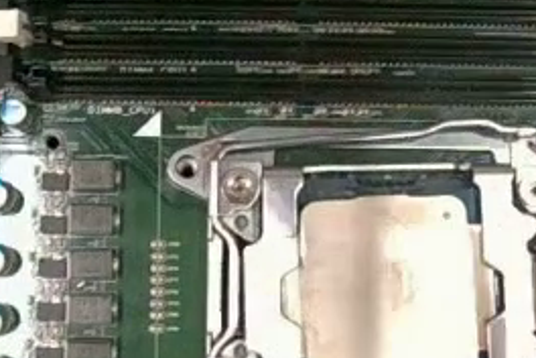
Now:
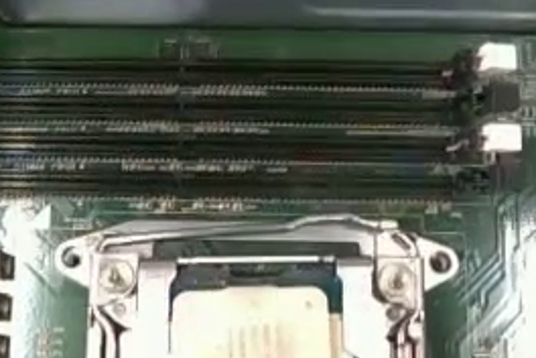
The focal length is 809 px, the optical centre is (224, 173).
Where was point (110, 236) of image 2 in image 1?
[229, 144]
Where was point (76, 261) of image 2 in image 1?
[189, 171]
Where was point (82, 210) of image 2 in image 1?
[195, 116]
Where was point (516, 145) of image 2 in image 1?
out of view
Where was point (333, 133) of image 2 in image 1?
[465, 34]
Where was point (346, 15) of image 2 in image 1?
out of view
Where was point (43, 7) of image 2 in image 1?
out of view
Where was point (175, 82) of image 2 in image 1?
out of view
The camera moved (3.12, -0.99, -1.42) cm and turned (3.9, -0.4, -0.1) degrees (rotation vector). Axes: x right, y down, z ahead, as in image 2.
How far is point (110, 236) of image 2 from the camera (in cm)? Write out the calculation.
Same point in image 1: (229, 144)
Lens distortion: small
Without the rotation = (229, 144) rotated by (-3.9, 0.4, 0.1) degrees = (235, 199)
Disparity in x = 235 - 110 = 125 px
Pixels from centre = 235 - 224 = 11 px
Depth = (focal length * move right - pixels from centre * move ahead) / disparity = (809 * 3.12 - 11 * (-1.42)) / 125 = (2524.08 - (-15.62)) / 125 = 2539.7 / 125 = 20.3 cm
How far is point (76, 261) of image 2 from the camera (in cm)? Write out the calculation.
Same point in image 1: (189, 171)
Lens distortion: small
Without the rotation = (189, 171) rotated by (-3.9, 0.4, 0.1) degrees = (195, 226)
Disparity in x = 195 - 76 = 119 px
Pixels from centre = 195 - 224 = -29 px
Depth = (focal length * move right - pixels from centre * move ahead) / disparity = (809 * 3.12 - (-29) * (-1.42)) / 119 = (2524.08 - 41.18) / 119 = 2482.9 / 119 = 20.9 cm
